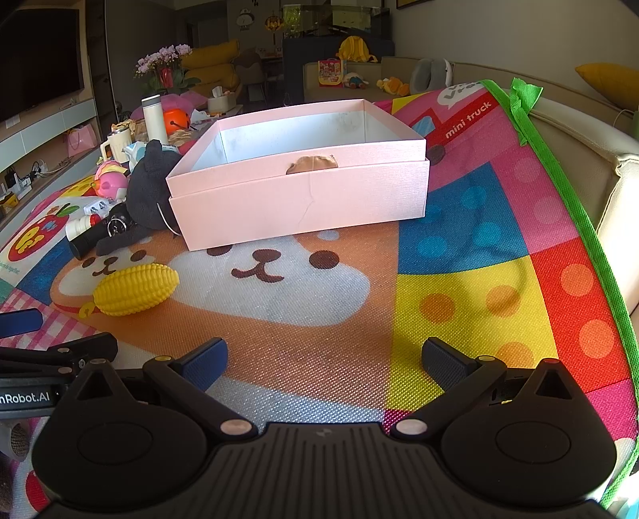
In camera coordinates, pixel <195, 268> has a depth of 21.0 cm.
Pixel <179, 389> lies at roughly 6.6 cm from the camera.
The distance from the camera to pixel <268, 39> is 437.2 cm.
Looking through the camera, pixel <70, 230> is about 23.5 cm away.
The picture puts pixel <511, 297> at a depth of 15.2 cm.
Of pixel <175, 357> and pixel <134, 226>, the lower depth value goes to pixel <175, 357>.
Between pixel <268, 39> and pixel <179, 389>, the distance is 624.7 cm.
